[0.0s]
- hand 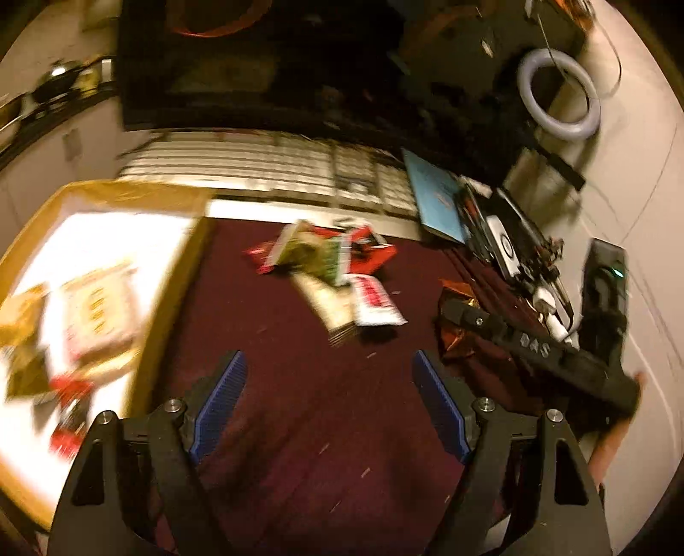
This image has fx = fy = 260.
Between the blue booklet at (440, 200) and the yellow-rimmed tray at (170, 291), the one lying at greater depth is the blue booklet.
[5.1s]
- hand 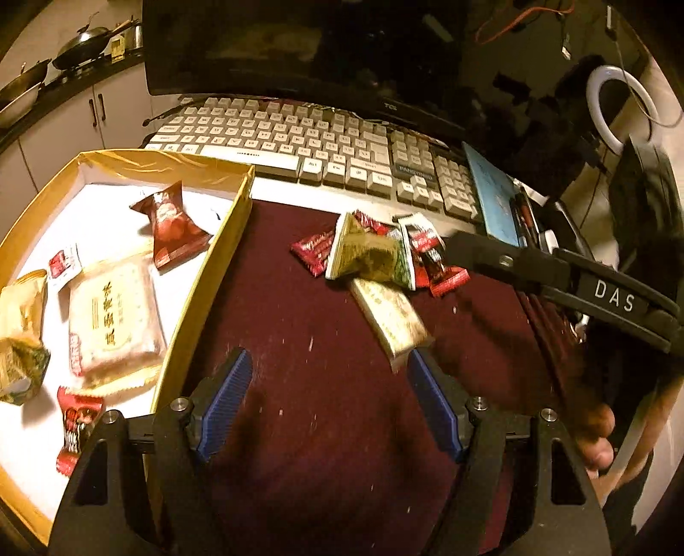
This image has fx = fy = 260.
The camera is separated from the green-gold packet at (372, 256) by nineteen centimetres.
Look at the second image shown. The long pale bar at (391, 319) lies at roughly eighteen centimetres from the camera.
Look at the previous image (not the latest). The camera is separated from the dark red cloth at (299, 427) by fifteen centimetres.
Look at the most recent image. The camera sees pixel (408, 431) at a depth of fifteen centimetres.
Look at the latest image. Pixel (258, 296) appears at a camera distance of eighteen centimetres.
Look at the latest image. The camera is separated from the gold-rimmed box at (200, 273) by thirteen centimetres.
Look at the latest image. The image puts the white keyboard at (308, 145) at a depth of twenty-six centimetres.
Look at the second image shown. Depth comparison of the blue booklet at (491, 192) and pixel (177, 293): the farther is the blue booklet at (491, 192).
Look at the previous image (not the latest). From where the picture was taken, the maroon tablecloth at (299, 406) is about sixteen centimetres away.
